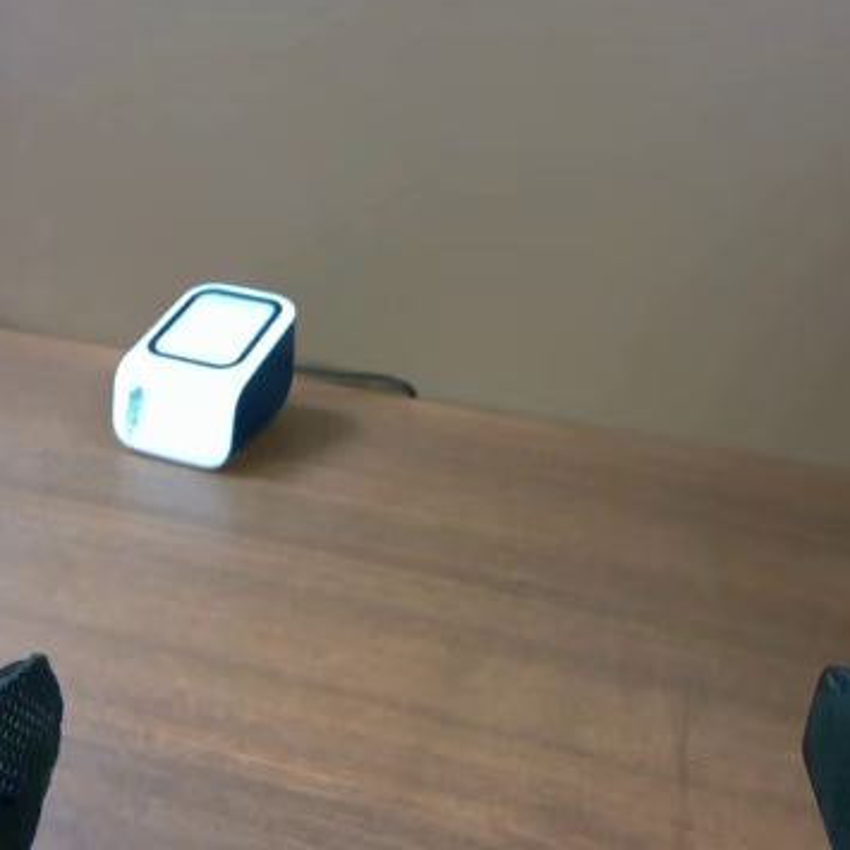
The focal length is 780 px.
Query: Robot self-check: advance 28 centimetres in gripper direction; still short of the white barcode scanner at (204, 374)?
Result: Yep
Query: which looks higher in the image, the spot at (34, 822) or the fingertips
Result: The fingertips
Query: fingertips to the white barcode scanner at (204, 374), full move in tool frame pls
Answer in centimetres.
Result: 14.9 left / 11.0 down / 38.9 forward
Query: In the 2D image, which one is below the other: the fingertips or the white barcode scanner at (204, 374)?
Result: The fingertips
